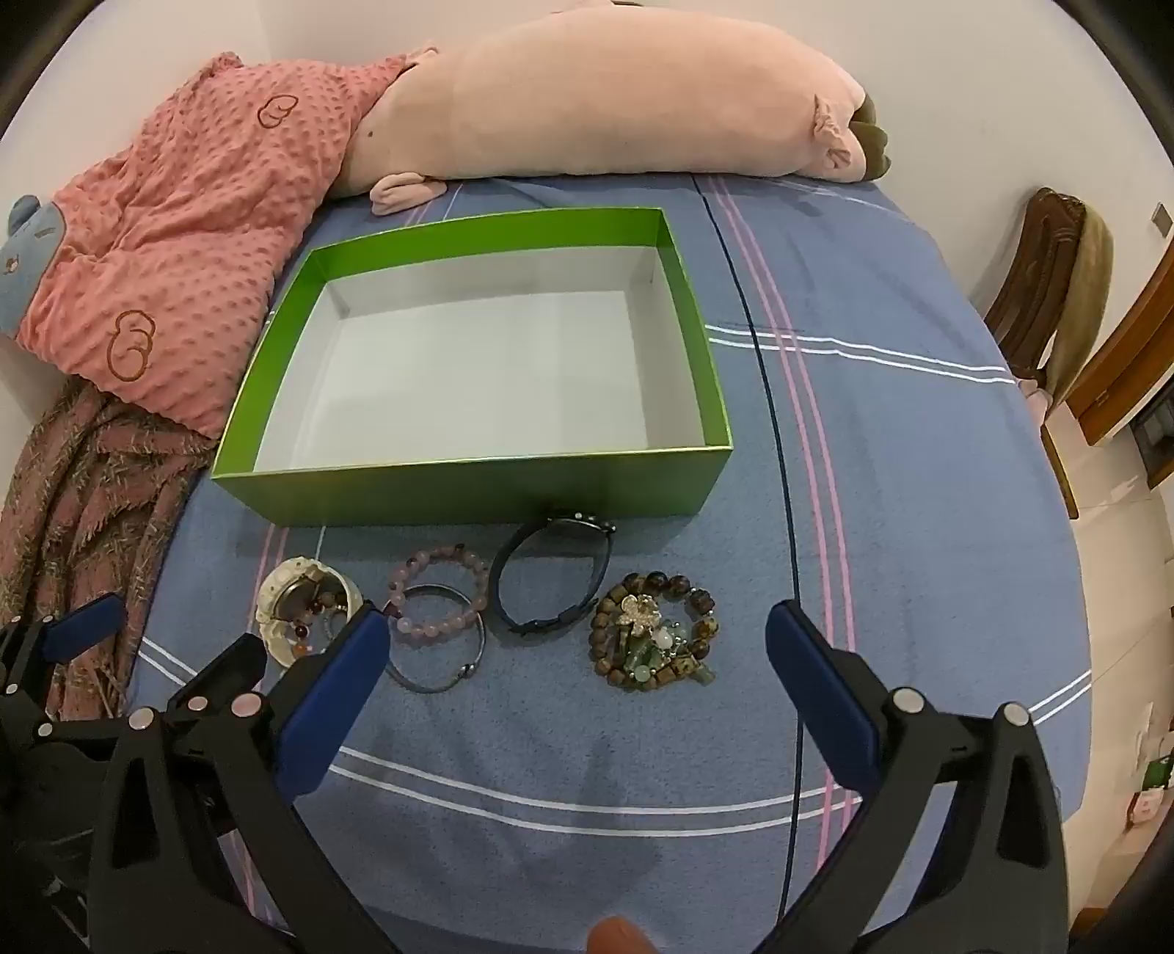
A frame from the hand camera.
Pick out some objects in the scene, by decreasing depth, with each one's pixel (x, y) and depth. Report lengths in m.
- green box: [513, 366], 0.302 m
- pink beaded bracelet: [401, 577], 0.233 m
- black bracelet: [569, 616], 0.222 m
- brown beaded bracelet: [632, 646], 0.211 m

